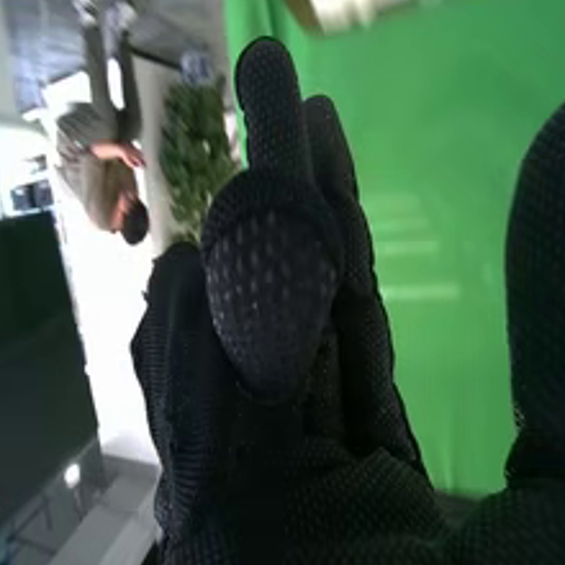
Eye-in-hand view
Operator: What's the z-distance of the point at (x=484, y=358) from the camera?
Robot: about 117.6 cm
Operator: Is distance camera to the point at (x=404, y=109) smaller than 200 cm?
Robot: yes
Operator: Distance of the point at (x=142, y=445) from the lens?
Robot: about 291.8 cm
